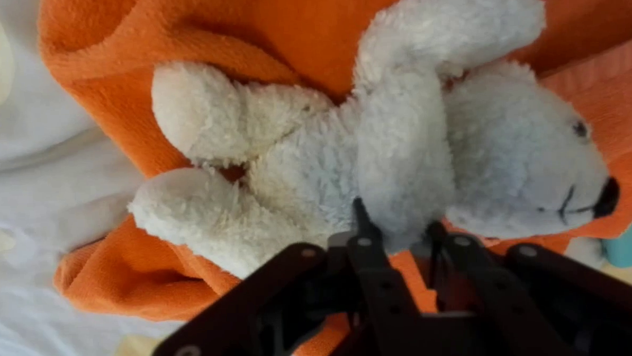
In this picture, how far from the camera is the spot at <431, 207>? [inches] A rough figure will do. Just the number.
6
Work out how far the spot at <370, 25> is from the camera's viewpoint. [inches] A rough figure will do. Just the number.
7
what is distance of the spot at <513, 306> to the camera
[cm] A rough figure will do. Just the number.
9
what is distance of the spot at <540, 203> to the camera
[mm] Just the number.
154
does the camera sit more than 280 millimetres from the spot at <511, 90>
nope
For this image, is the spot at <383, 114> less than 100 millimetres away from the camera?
nope
